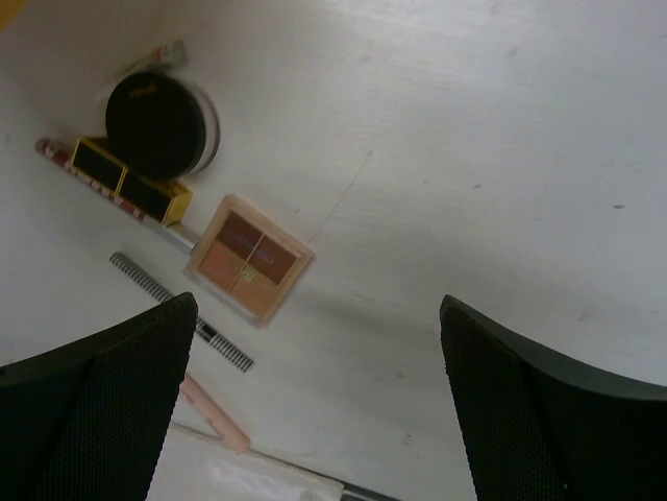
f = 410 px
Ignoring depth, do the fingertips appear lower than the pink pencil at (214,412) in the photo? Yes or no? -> No
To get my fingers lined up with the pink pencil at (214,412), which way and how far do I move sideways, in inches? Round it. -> 3 inches left
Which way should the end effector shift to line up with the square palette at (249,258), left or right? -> Left
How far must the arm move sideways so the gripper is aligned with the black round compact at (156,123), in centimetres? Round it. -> 10 centimetres left
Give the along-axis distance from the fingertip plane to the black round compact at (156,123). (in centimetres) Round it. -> 13 centimetres
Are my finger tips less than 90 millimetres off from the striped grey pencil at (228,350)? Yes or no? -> No
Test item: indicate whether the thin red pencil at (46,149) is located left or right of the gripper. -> Left
